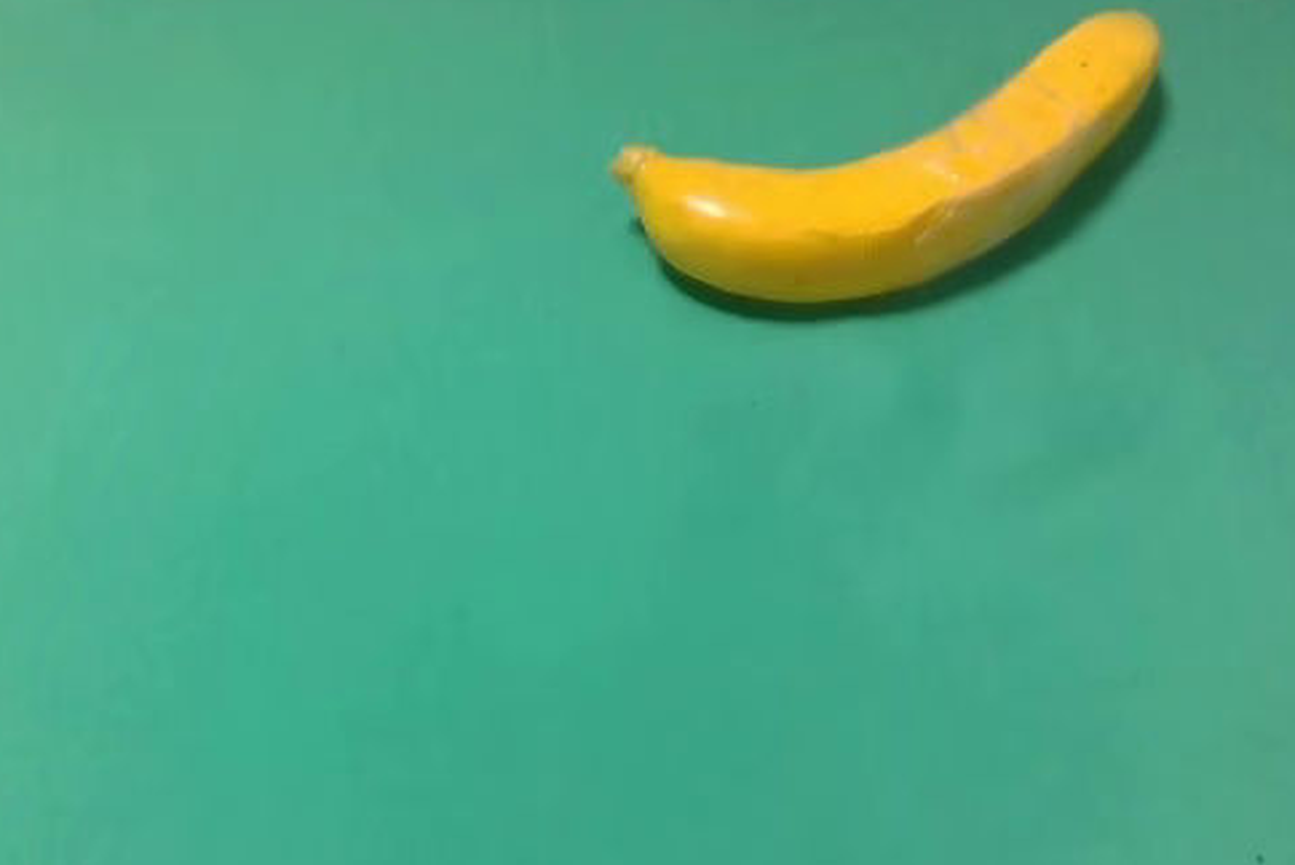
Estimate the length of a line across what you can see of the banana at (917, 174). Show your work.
Actual size ~ 15.3 cm
Edge pixels: (657, 248), (1134, 114)
Size in the image = sqrt((1134 - 657)**2 + (248 - 114)**2) = 495 px
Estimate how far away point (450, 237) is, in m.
0.486
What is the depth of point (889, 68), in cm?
52.6
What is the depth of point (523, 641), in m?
0.412
